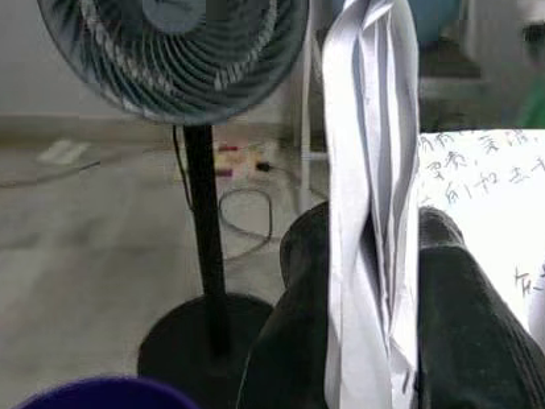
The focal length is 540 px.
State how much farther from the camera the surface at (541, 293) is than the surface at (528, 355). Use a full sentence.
Relative to the surface at (528, 355), the surface at (541, 293) is further back by 62 mm.

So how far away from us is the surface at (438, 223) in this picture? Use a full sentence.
Measured from the camera, the surface at (438, 223) is 78 mm away.

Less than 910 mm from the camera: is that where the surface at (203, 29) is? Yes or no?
Yes

